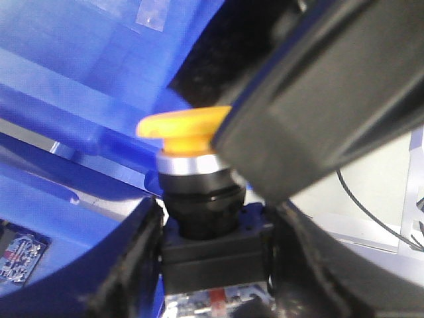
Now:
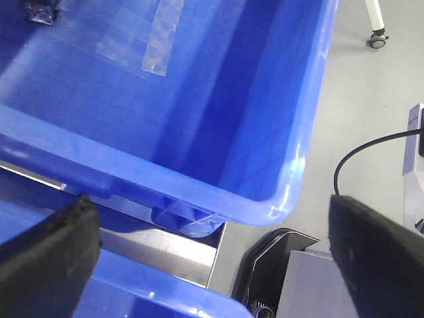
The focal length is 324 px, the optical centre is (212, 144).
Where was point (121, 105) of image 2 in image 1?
[113, 60]
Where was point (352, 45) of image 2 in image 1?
hidden
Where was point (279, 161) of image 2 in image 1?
hidden
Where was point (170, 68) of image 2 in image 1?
[168, 23]
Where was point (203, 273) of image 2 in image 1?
hidden
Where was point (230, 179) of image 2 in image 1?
hidden
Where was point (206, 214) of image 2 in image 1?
hidden
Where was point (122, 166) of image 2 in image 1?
[111, 115]
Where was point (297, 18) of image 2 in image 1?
out of view
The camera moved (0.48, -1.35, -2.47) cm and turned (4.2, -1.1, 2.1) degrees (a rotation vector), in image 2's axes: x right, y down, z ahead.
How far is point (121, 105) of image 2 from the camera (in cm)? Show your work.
Same point in image 1: (113, 60)
Lens distortion: small
Corrected for the turn = (113, 60) rotated by (-4.2, 1.1, -2.1) degrees = (119, 89)
Parallax in y = 89 - 105 = -16 px
Pixels from centre = 89 - 144 = -55 px
Depth = (focal length * move down - pixels from centre * move ahead) / parallax = (324 * (-1.35) - (-55) * (-2.47)) / (-16) = (-437.4 - 135.85) / (-16) = -573.25 / (-16) = 35.8 cm
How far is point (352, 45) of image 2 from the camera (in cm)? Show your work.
Same point in image 1: hidden, so can't triangulate
Depth by eye ~ 155.6 cm
